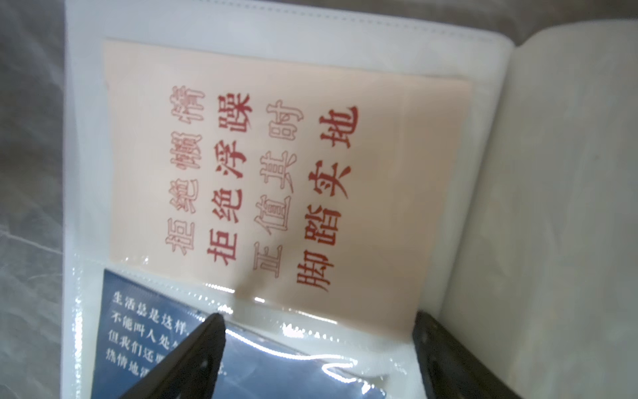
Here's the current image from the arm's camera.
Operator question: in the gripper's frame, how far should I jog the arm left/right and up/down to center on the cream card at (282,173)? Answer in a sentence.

It's 1.4 centimeters to the left and 5.7 centimeters up in the gripper's frame.

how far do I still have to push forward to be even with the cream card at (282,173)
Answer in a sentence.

Measured along the approach axis, the fingertips are short of the cream card at (282,173) by 1.8 centimeters.

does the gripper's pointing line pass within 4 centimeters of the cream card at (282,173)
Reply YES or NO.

NO

